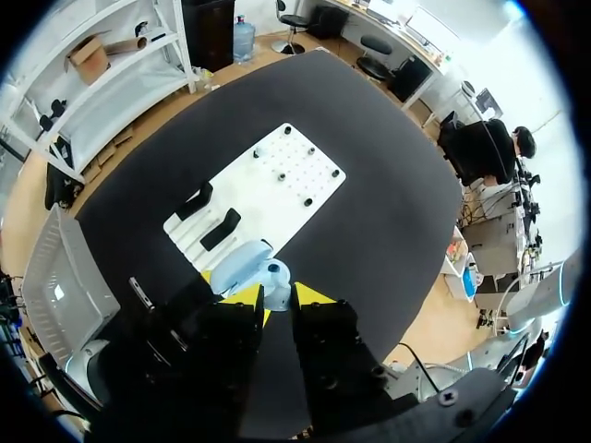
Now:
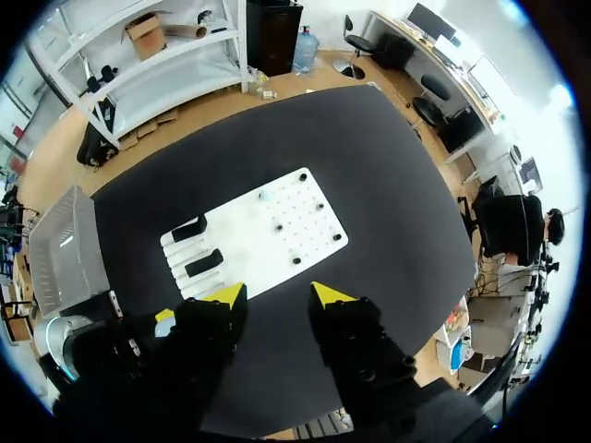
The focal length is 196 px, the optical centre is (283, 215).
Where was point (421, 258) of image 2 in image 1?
[411, 181]
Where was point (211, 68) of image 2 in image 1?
[156, 78]
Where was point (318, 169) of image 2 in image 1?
[297, 122]
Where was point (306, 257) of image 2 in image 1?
[315, 197]
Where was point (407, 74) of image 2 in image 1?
[345, 40]
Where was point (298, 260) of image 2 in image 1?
[310, 201]
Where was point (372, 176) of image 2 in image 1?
[346, 120]
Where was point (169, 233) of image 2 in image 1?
[173, 216]
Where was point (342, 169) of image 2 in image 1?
[318, 118]
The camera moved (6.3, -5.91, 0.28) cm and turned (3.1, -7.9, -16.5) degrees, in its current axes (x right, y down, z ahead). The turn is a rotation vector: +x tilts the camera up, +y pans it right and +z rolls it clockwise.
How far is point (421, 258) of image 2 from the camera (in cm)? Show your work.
Match in image 1: (411, 181)
Lens distortion: too large to triangulate
Depth ≈ 34.2 cm
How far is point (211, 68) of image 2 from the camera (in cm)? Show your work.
Match in image 1: (156, 78)
Lens distortion: too large to triangulate
Depth ≈ 116.1 cm
